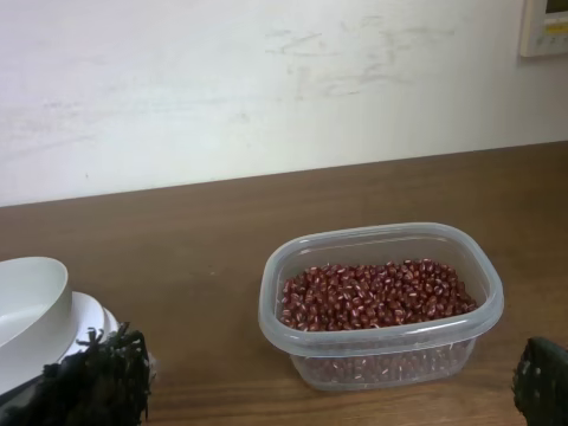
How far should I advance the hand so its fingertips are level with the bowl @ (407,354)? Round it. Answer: That'd be 11 centimetres.
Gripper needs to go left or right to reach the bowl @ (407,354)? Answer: Confirmed: right.
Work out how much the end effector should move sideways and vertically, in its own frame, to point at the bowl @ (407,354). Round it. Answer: Shift 4 centimetres to the right and 11 centimetres down.
